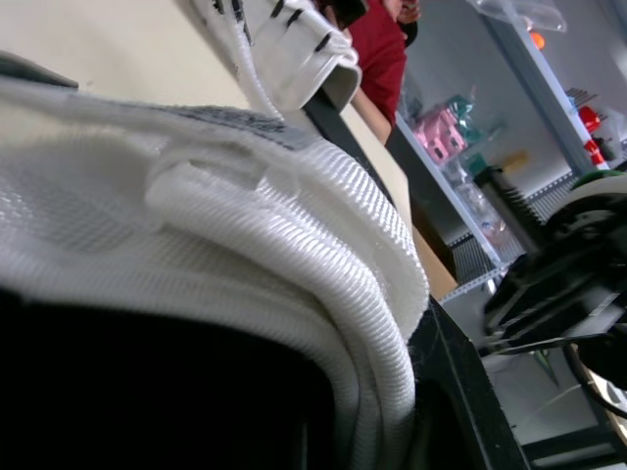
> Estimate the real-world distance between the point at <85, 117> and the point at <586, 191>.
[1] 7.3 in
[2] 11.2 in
1
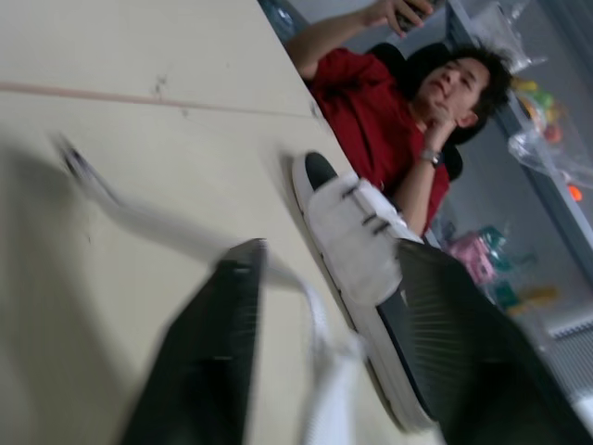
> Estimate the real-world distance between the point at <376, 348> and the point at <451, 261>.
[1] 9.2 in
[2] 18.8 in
1
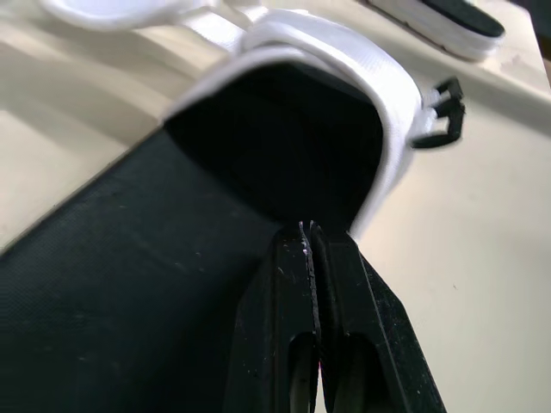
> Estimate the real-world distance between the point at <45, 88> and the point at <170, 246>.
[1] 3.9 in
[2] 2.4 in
1
